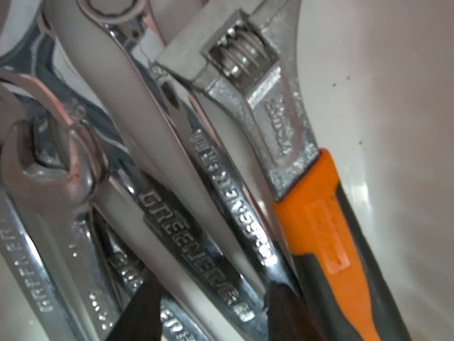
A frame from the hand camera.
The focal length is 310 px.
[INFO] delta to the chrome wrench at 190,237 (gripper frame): 1 cm to the left, 1 cm up and 2 cm forward.
